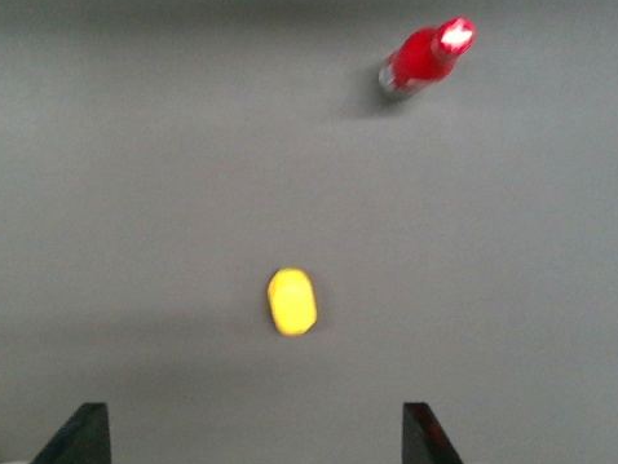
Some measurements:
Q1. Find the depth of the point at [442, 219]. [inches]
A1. The camera depth at the point at [442, 219] is 24.2 inches.

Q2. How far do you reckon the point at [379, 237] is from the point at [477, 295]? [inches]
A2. The real-world distance between the point at [379, 237] and the point at [477, 295] is approximately 5.7 inches.

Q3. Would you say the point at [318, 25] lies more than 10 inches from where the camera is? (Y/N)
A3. Y

